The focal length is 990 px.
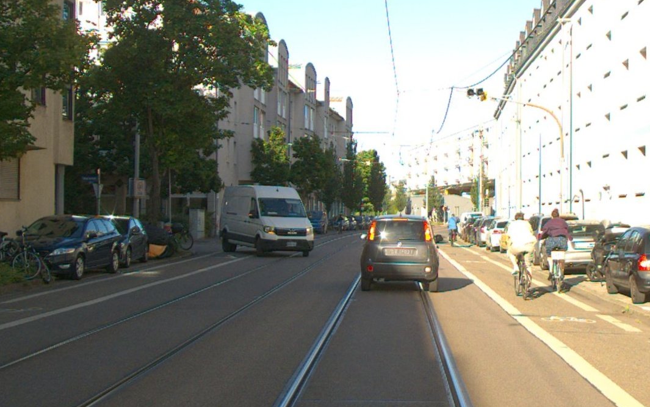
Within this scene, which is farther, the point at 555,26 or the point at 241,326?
the point at 555,26

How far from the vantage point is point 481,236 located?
5266 centimetres

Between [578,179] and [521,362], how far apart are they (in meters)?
34.5

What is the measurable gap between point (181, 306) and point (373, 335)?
5.04m

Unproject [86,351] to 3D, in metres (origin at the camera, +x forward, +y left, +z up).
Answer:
(11.26, 2.65, -1.57)

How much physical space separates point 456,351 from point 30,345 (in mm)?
4983

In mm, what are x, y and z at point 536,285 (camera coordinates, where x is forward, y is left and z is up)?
(23120, -5030, -1857)

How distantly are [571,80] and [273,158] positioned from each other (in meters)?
29.2

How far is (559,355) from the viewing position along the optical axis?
11.1 metres

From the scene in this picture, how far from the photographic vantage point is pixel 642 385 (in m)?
9.23

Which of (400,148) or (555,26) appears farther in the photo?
(400,148)

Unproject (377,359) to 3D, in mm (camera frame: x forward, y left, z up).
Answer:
(10519, -561, -1592)

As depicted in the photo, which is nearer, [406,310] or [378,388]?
[378,388]

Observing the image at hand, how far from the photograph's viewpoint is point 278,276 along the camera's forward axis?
2485cm

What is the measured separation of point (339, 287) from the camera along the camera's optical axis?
68.3 feet

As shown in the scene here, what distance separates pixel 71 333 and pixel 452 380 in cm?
567

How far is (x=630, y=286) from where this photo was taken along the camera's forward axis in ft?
62.2

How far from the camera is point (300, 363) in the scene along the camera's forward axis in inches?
404

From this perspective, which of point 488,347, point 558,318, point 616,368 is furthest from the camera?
point 558,318

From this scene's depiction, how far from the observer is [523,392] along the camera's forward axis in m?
8.64

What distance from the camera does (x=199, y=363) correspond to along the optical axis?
1020 centimetres

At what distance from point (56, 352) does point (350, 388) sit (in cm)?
410

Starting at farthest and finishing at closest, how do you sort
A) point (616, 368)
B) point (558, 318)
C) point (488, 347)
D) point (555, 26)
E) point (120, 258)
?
1. point (555, 26)
2. point (120, 258)
3. point (558, 318)
4. point (488, 347)
5. point (616, 368)
